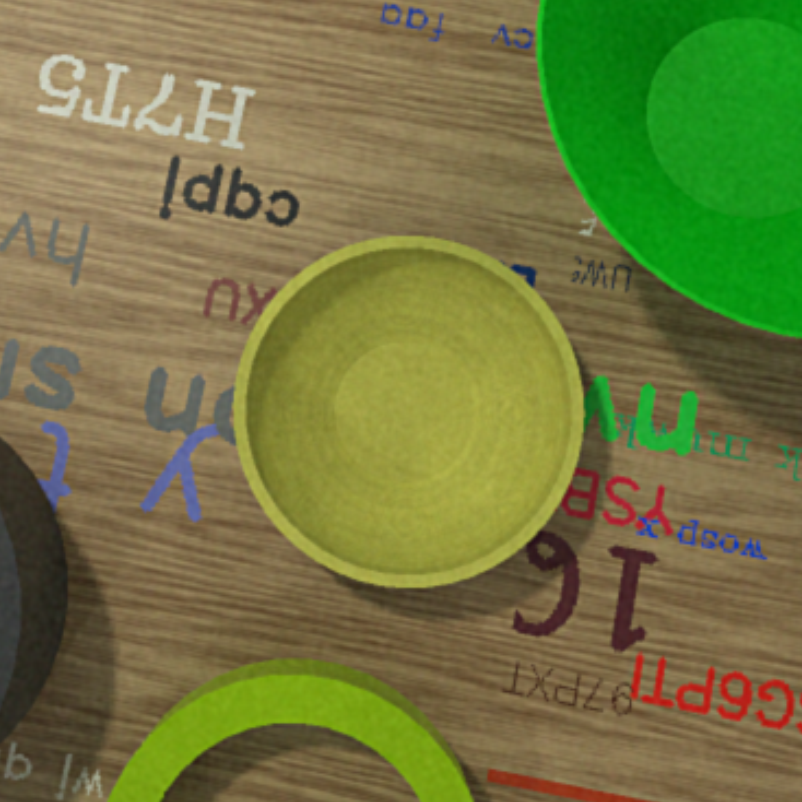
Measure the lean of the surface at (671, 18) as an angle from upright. 33°
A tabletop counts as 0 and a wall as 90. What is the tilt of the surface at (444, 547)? 52°
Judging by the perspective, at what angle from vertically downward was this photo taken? 3°
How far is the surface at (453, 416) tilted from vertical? 90°
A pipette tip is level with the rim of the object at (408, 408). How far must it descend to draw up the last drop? 2.5 cm
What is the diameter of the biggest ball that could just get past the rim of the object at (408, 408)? 8.5 cm
